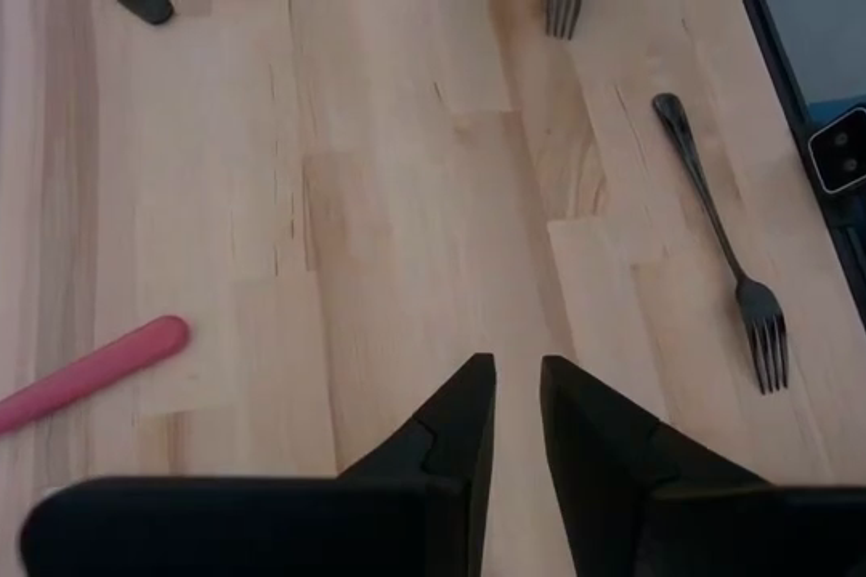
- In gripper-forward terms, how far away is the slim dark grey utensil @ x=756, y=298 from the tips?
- ~20.1 centimeters
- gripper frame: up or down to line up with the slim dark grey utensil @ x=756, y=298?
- down
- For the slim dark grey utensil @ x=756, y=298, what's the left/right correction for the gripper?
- right: 15.9 centimeters
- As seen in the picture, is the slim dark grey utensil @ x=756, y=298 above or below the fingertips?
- above
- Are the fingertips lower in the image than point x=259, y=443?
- no
